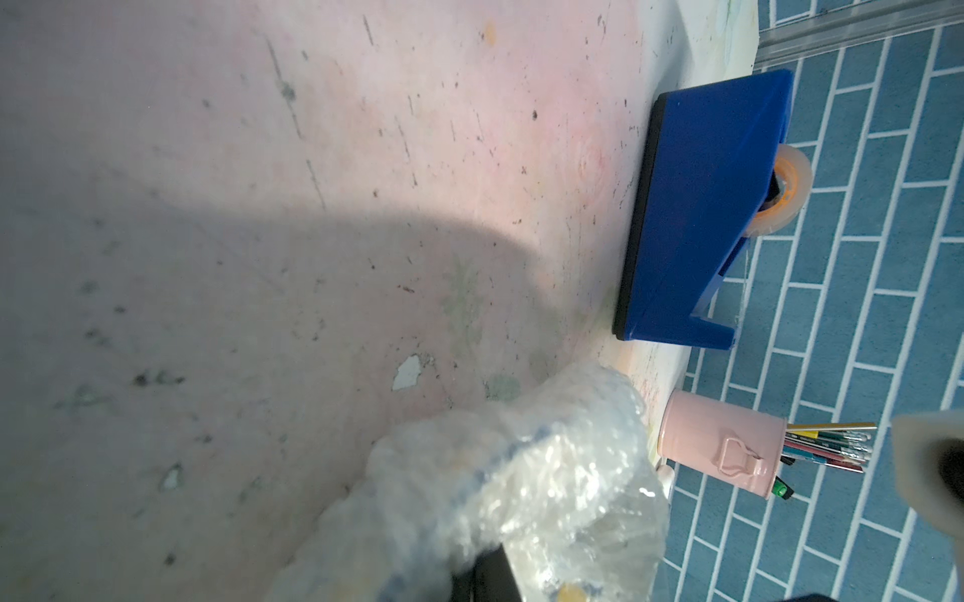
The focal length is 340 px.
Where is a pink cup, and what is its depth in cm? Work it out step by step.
Position in the image: (721, 437)
Edge pixels: (710, 475), (731, 404)
Span in the image = √((731 - 710)² + (475 - 404)²) = 74 px
Actual span ≈ 8.5 cm
Depth = focal length × actual span / span in the image = 340 × 8.5 / 74 = 39.1 cm
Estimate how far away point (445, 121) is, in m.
0.100
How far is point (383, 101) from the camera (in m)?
0.085
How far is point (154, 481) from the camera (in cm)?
6.6
